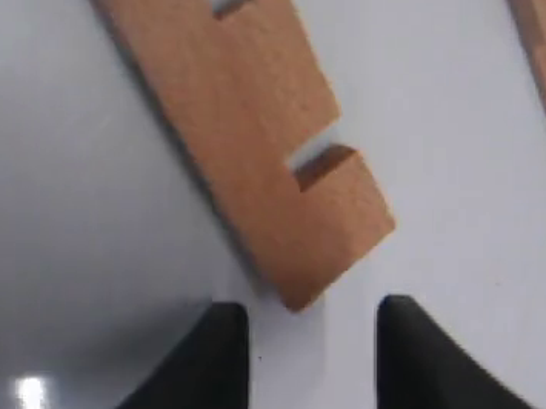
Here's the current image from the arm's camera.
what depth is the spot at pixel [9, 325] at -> Approximately 11.1 centimetres.
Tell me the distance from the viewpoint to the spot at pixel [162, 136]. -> Maybe 11.4 centimetres.
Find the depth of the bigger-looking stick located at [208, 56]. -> It's about 10.9 centimetres away.
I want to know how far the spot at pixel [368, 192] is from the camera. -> 13.1 centimetres or so.
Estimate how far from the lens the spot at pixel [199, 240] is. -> 12.4 centimetres.
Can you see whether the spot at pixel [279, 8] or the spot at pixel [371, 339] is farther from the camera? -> The spot at pixel [371, 339] is the farther one.
